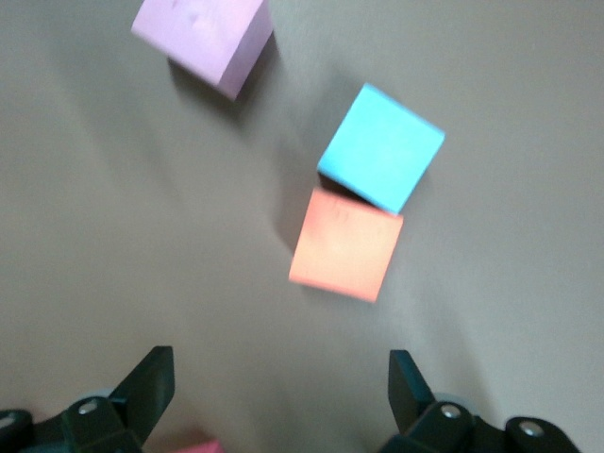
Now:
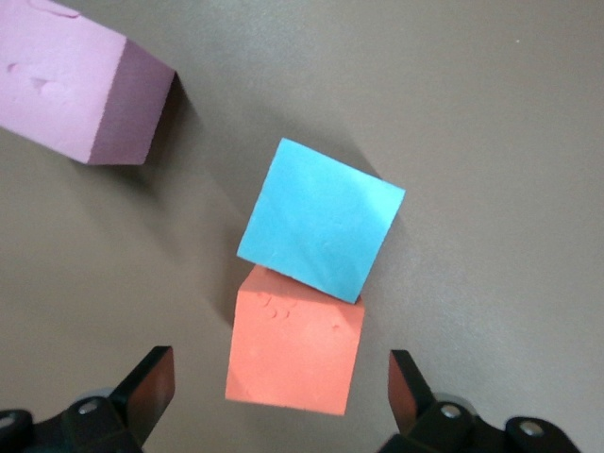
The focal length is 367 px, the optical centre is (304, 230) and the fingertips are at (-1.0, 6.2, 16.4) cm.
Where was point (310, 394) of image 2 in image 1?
[353, 281]
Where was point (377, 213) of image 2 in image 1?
[423, 150]
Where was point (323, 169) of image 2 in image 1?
[390, 112]
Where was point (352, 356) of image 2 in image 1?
[388, 256]
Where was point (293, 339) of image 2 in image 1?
[347, 237]
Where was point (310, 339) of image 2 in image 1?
[360, 238]
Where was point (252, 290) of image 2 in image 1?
[323, 195]
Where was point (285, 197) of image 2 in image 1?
[360, 128]
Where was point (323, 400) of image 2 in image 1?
[362, 287]
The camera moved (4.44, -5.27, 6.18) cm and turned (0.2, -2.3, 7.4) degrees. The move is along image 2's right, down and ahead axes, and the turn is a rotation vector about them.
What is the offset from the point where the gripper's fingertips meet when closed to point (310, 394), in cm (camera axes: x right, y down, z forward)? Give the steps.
Match in image 1: (353, 281)
Lens distortion: small
Corrected for the turn = (353, 281) rotated by (-0.2, 2.3, -7.4) degrees = (374, 275)
Disparity in y = 275 − 394 = -119 px
Pixels from centre = 275 − 230 = 45 px
Depth = (focal length × move down − pixels from centre × move ahead) / disparity = (367 × (-5.27) − 45 × 6.18) / (-119) = (-1934.09 − 278.1) / (-119) = -2212.19 / (-119) = 18.6 cm
Right of the camera = (x − centre x) × depth / focal length = (310 − 304) × 18.6 / 367 = 0.3 cm
Down from the camera = (y − centre y) × depth / focal length = (394 − 230) × 18.6 / 367 = 8.3 cm
From the fingertips = (right, down, depth) − fingertips = (0.3, 8.3, 18.6) − (-1.0, 6.2, 16.4) = (1.3, 2.1, 2.2) cm
Would closing now pinch that exact spot? no
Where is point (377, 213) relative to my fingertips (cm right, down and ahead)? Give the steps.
Match in image 1: (423, 150)
Lens distortion: small
Corrected for the turn = (423, 150) rotated by (-0.2, 2.3, -7.4) degrees = (428, 134)
Disparity in y = 134 − 213 = -79 px
Pixels from centre = 134 − 230 = -96 px
Depth = (focal length × move down − pixels from centre × move ahead) / disparity = (367 × (-5.27) − (-96) × 6.18) / (-79) = (-1934.09 − (-593.28)) / (-79) = -1340.81 / (-79) = 17.0 cm
Right of the camera = (x − centre x) × depth / focal length = (377 − 304) × 17.0 / 367 = 3.4 cm
Down from the camera = (y − centre y) × depth / focal length = (213 − 230) × 17.0 / 367 = -0.8 cm
From the fingertips = (right, down, depth) − fingertips = (3.4, -0.8, 17.0) − (-1.0, 6.2, 16.4) = (4.4, -7.0, 0.6) cm
Would closing now pinch that exact spot? no
